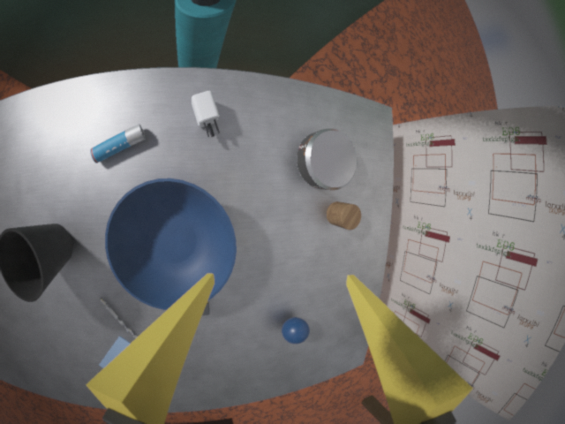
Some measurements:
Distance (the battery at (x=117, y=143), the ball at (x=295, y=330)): 34.3 centimeters
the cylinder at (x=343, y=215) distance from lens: 29.9 centimeters
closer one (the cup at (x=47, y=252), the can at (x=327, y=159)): The cup
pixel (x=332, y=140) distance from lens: 28.2 centimeters
